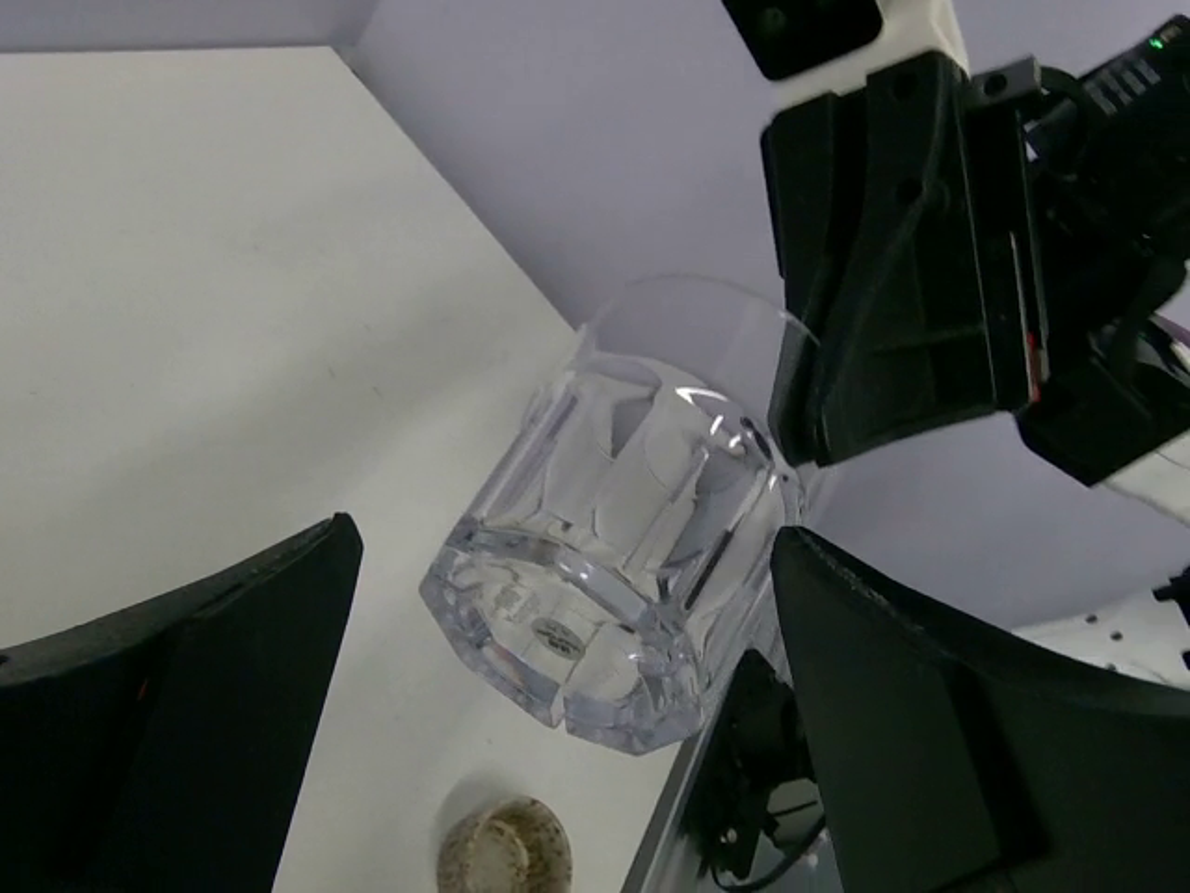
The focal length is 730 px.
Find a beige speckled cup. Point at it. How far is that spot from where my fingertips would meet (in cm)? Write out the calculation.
Where the fingertips would meet: at (563, 538), depth ~ 14.9 cm
Beige speckled cup: at (510, 847), depth ~ 44.2 cm
Forward = object depth - fingertip depth = 44.2 - 14.9 = 29.3 cm
Right of the fingertips ~ -4.4 cm
Down from the fingertips ~ 22.5 cm
Total distance = sqrt(forward**2 + right**2 + down**2) = sqrt(29.3**2 + (-4.4)**2 + 22.5**2) = 37.2 cm
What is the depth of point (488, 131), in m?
0.76
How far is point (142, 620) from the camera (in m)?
0.09
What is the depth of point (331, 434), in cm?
51.0
